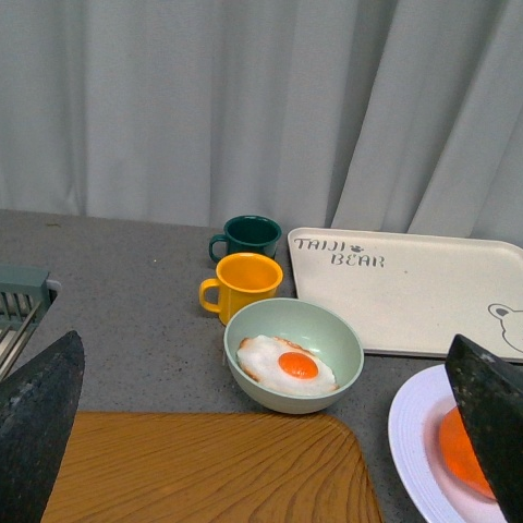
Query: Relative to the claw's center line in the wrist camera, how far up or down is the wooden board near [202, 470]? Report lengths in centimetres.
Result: 25.5 cm down
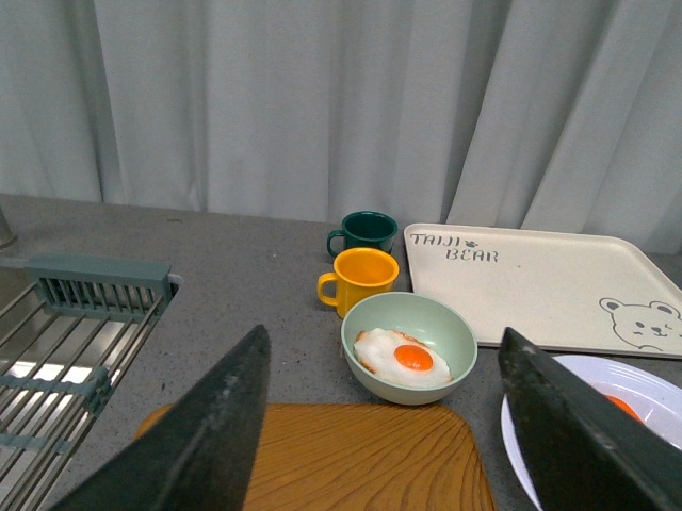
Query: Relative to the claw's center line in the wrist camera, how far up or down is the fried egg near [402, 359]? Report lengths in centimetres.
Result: 23.7 cm down
